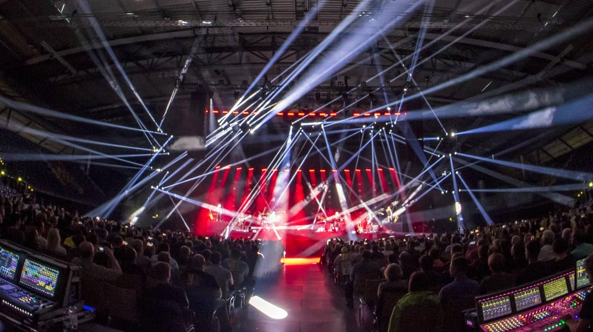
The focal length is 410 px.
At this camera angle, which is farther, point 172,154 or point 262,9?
point 172,154

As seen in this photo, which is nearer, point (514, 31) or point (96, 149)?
point (514, 31)

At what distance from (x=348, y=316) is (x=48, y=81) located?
11523 millimetres

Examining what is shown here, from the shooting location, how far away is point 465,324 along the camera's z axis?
2615mm

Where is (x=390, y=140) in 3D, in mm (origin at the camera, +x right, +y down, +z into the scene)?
(4059, -1098, 17766)

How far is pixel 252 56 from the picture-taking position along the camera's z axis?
1305 cm

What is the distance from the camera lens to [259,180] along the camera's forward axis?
20.1 metres

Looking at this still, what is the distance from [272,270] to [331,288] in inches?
138

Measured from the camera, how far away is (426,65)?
42.2ft

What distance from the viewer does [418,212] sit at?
65.9 feet

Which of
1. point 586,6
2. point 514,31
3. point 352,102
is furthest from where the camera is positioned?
point 352,102

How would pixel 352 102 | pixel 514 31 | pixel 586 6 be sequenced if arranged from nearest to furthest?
1. pixel 586 6
2. pixel 514 31
3. pixel 352 102

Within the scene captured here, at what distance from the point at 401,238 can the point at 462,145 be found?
9.35 metres

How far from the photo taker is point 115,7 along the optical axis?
9820mm

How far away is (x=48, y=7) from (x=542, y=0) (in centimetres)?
1113

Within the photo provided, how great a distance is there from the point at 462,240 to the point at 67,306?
30.2ft

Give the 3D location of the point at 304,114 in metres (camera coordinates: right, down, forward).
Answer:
(0.29, -1.91, 15.30)

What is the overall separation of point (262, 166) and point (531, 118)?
10.9 meters

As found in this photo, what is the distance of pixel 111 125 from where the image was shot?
1493 centimetres

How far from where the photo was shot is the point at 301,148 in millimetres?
18969

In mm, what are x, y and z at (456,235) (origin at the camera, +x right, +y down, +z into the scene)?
(3956, 1713, 10211)

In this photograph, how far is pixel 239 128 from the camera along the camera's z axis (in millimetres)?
15602

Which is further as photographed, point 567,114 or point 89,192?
point 89,192
